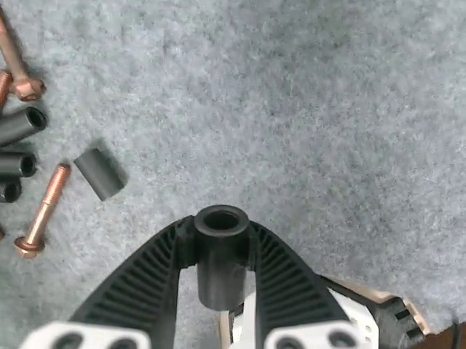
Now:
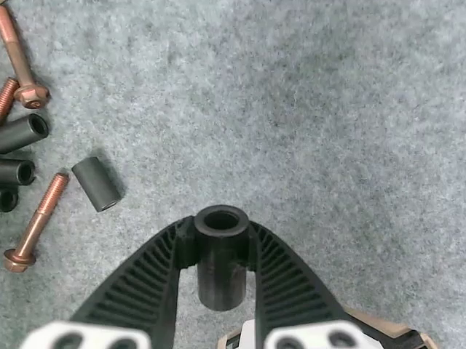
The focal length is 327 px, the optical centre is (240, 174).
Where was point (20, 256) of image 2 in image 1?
[30, 243]
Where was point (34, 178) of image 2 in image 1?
[36, 169]
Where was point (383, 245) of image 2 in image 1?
[372, 224]
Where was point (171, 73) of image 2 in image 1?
[167, 63]
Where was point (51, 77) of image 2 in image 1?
[44, 68]
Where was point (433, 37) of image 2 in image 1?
[426, 25]
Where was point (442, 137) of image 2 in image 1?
[430, 123]
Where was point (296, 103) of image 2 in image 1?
[292, 92]
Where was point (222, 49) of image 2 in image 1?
[217, 37]
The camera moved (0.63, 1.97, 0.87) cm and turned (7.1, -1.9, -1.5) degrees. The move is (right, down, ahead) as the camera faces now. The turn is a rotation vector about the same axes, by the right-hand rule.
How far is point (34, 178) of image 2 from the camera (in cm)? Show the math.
Match in image 1: (36, 169)
Lens distortion: small
Without the rotation = (36, 169) rotated by (-7.1, 1.9, 1.5) degrees = (50, 204)
Parallax in y = 204 - 178 = 26 px
Pixels from centre = 204 - 174 = 30 px
Depth = (focal length * move down - pixels from centre * move ahead) / parallax = (327 * 1.97 - 30 * 0.87) / 26 = (644.19 - 26.1) / 26 = 618.09 / 26 = 23.8 cm
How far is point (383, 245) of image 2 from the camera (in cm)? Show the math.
Match in image 1: (372, 224)
Lens distortion: small
Without the rotation = (372, 224) rotated by (-7.1, 1.9, 1.5) degrees = (387, 271)
Parallax in y = 271 - 245 = 26 px
Pixels from centre = 271 - 174 = 97 px
Depth = (focal length * move down - pixels from centre * move ahead) / parallax = (327 * 1.97 - 97 * 0.87) / 26 = (644.19 - 84.39) / 26 = 559.8 / 26 = 21.5 cm
